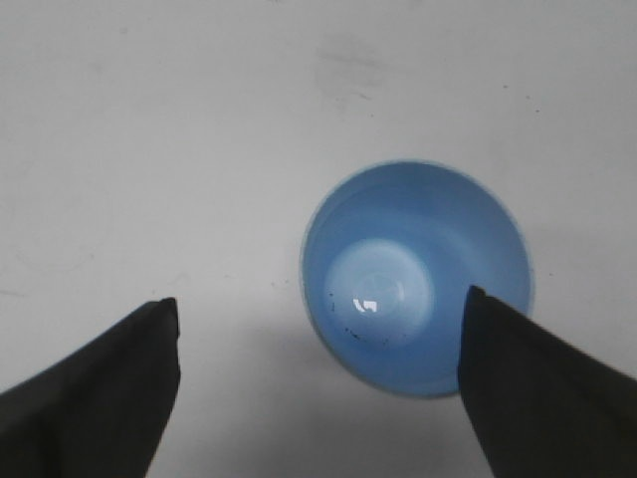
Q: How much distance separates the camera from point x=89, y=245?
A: 23.5 centimetres
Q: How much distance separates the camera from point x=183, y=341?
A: 22.6 centimetres
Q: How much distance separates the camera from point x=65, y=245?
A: 23.5 centimetres
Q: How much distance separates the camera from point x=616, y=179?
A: 25.6 centimetres
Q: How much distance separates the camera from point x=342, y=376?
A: 22.6 centimetres
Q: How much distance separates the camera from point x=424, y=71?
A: 26.7 centimetres
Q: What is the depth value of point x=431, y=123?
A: 26.0 centimetres
